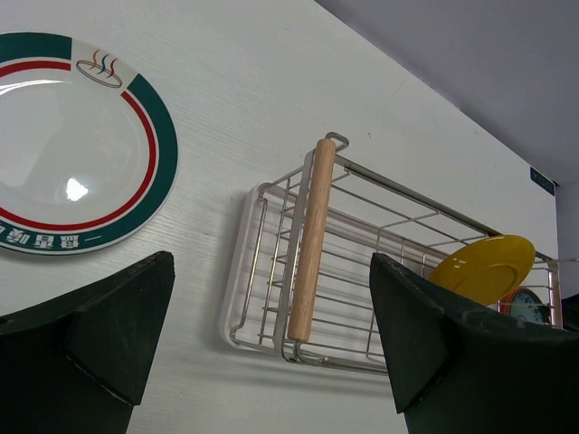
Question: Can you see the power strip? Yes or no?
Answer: No.

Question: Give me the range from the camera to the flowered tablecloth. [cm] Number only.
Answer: Can't see any flowered tablecloth.

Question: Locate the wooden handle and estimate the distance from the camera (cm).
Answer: [312, 240], 23.8 cm

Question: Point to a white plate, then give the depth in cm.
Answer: [63, 154], 32.1 cm

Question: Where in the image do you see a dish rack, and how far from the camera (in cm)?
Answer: [362, 271], 47.9 cm

